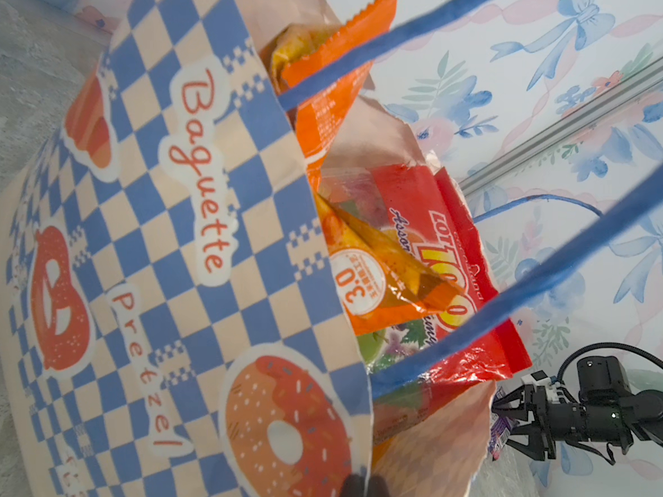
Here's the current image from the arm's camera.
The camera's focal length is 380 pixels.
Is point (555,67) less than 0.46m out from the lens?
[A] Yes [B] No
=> B
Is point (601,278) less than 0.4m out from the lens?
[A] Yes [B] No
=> B
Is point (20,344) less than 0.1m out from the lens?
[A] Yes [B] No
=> B
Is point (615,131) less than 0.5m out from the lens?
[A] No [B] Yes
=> A
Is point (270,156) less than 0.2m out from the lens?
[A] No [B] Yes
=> B
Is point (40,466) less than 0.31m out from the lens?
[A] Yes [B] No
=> A
